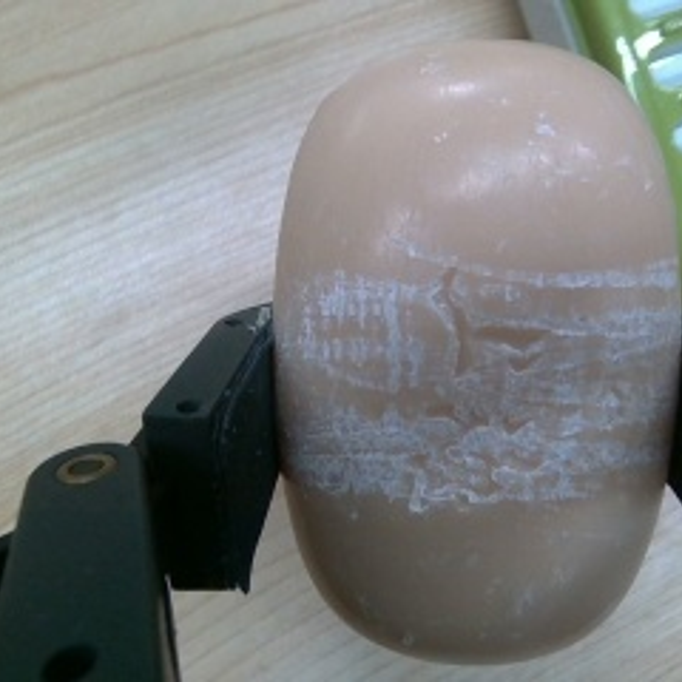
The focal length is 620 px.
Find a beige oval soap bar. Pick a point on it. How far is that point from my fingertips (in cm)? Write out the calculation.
Where the fingertips would meet: pixel (456, 382), depth ≈ 11.4 cm
Beige oval soap bar: pixel (475, 288), depth ≈ 6.6 cm
Ahead = object depth − fingertip depth = 6.6 − 11.4 = -4.8 cm
Right of the fingertips ≈ -0.2 cm
Down from the fingertips ≈ -1.3 cm
Total distance = √(ahead² + right² + down²) = √((-4.8)² + (-0.2)² + (-1.3)²) = 5.0 cm
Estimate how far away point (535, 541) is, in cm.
7.3
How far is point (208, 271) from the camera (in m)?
0.150
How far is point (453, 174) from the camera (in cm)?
6.6
